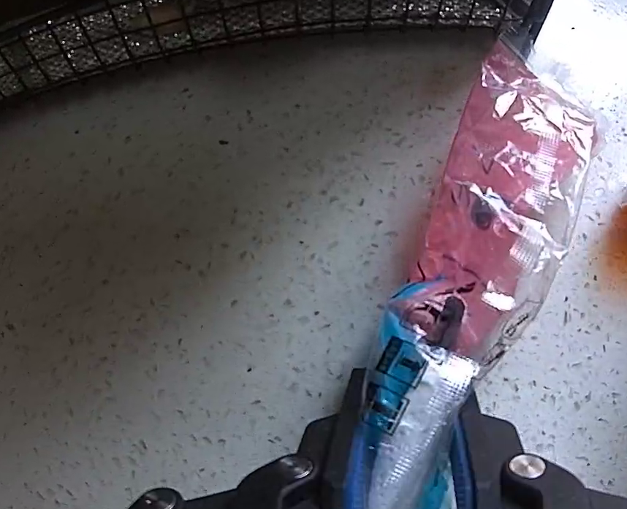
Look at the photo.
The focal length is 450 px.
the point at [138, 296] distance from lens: 14 cm
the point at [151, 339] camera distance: 14 cm
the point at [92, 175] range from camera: 16 cm
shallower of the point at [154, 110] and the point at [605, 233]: the point at [605, 233]
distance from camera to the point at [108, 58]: 14 cm
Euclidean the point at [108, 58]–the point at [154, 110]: 3 cm
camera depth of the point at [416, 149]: 15 cm
